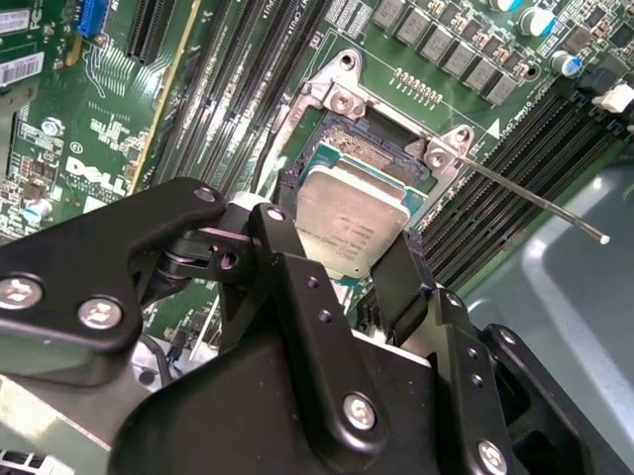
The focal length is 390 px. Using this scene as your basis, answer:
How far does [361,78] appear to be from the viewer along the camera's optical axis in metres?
0.149

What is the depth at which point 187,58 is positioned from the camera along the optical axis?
0.126 metres

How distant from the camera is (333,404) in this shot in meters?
0.061

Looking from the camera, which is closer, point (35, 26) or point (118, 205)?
point (118, 205)

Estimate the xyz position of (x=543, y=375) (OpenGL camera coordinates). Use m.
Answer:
(0.060, -0.037, -0.103)

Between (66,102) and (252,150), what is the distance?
7.6 centimetres

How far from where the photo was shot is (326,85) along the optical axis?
149 millimetres

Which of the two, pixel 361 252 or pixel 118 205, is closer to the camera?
pixel 118 205

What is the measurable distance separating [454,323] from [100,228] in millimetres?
92

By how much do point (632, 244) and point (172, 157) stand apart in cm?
18.7

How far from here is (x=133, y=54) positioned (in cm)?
13.6

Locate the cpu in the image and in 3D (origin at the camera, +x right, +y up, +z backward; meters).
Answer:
[349, 224], at (0.013, 0.004, -0.149)

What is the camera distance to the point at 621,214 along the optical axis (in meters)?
0.159

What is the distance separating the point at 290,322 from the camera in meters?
0.077

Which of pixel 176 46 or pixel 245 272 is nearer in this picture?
pixel 245 272

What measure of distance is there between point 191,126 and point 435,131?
9.9cm

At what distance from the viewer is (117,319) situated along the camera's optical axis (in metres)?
0.062

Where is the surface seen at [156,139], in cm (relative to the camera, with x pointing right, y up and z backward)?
(-5.7, 3.4, -14.0)

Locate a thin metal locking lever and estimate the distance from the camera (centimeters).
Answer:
(517, 188), 12.6 centimeters
